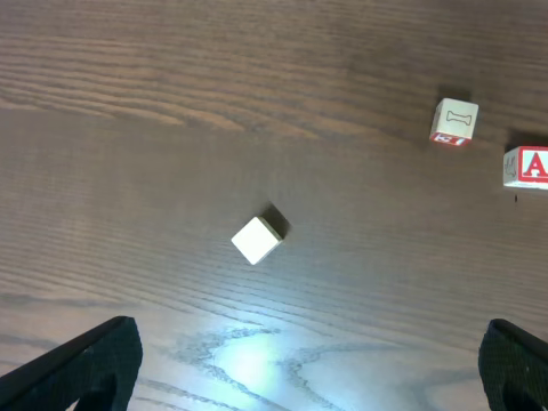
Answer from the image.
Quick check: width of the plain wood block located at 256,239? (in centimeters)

3.3

